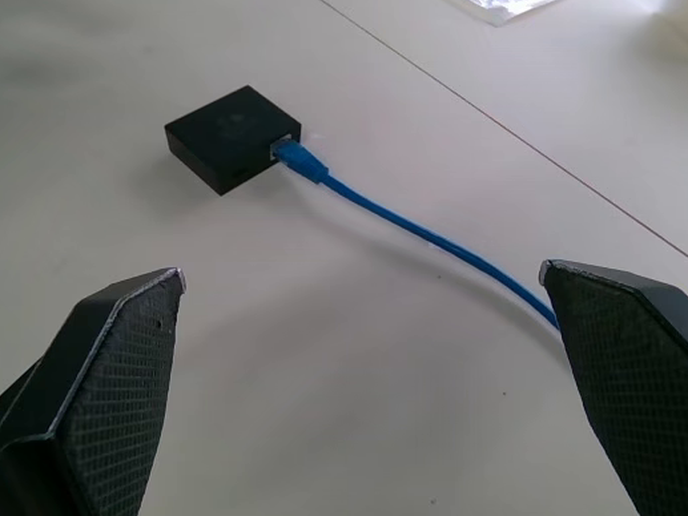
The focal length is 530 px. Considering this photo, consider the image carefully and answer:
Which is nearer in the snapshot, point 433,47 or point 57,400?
point 57,400

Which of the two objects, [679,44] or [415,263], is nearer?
[415,263]

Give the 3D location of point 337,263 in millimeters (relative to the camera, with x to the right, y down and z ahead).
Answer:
(-3, 3, 240)

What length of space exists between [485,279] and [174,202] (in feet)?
0.51

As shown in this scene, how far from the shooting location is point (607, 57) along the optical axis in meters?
0.38

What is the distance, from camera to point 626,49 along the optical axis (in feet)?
1.26

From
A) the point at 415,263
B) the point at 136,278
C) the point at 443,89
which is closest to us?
the point at 136,278

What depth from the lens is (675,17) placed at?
39.5cm

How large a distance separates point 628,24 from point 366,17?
200 millimetres

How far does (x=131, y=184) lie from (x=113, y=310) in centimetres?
21.2

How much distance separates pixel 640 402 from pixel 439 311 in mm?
152

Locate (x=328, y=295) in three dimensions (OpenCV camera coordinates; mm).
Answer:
(-7, 17, 227)

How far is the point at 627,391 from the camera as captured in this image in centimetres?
7.7

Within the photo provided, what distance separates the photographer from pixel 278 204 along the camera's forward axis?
26.2 cm

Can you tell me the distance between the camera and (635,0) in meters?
0.43

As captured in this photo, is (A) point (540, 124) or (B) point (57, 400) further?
(A) point (540, 124)

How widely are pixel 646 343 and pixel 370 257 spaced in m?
0.17

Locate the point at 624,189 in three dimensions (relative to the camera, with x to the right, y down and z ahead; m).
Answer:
(0.151, -0.037, 0.289)

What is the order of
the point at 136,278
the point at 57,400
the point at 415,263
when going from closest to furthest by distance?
the point at 57,400
the point at 136,278
the point at 415,263

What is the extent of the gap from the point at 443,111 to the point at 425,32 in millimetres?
93

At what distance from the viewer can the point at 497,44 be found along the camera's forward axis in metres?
0.38

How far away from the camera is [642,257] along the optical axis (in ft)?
0.85

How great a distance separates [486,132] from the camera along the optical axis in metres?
0.31
